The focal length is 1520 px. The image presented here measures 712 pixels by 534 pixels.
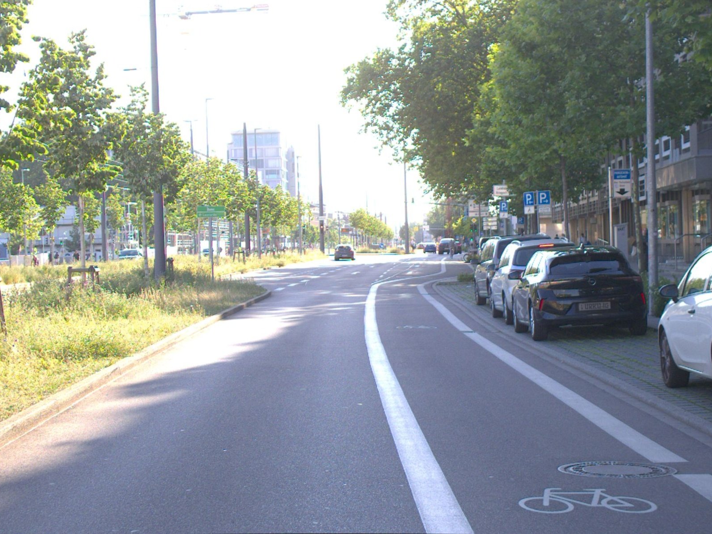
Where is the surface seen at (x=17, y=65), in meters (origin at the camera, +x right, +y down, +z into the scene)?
(-4.73, -2.80, 21.20)

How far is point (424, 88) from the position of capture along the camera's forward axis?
75027mm

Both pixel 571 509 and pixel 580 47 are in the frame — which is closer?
pixel 571 509

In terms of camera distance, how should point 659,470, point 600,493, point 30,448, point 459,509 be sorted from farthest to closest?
point 30,448
point 659,470
point 600,493
point 459,509

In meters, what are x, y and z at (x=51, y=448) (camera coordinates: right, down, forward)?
(-2.37, 1.41, 11.86)

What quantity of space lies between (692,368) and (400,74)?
61.5 meters

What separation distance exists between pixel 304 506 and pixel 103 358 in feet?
35.6

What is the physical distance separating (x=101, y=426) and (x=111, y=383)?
327 cm

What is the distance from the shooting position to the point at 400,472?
1055cm

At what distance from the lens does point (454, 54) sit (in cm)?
7322

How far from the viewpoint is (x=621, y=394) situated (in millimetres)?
16004

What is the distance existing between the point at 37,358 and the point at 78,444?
603cm

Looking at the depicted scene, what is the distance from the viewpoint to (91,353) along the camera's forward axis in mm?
19685

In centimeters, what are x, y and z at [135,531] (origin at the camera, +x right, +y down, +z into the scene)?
(-122, 145, 843)

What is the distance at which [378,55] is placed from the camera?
76.8m

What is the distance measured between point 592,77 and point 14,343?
13845 millimetres

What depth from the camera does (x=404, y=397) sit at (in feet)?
51.6

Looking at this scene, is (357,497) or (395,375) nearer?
(357,497)

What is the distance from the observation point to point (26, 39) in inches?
824

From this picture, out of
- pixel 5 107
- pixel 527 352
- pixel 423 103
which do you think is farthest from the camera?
pixel 423 103

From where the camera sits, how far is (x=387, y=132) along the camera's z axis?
7852 centimetres

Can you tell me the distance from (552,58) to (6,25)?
43.9 ft
